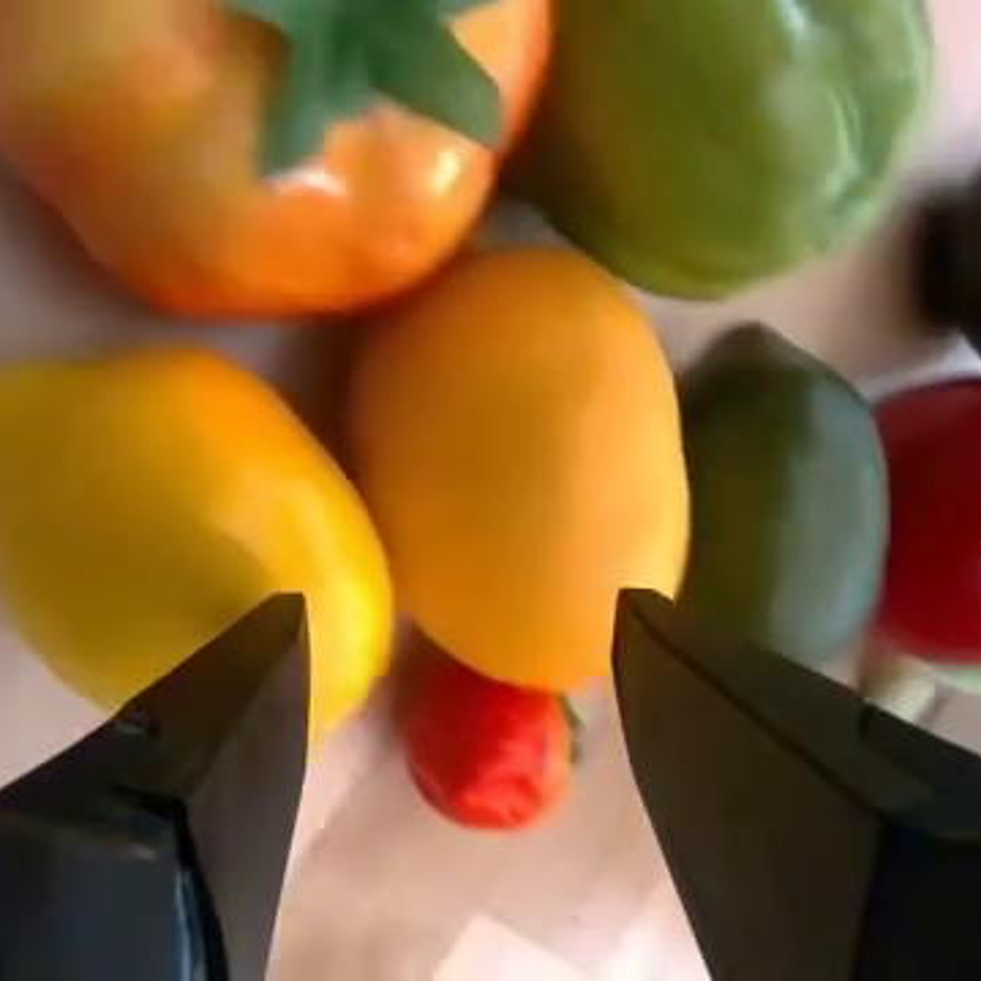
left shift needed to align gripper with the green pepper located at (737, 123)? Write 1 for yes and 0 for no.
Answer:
0
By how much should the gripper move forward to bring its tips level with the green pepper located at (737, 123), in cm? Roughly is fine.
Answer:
4 cm
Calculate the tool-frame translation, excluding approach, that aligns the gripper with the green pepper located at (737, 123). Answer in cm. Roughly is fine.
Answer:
4 cm to the right; 6 cm up
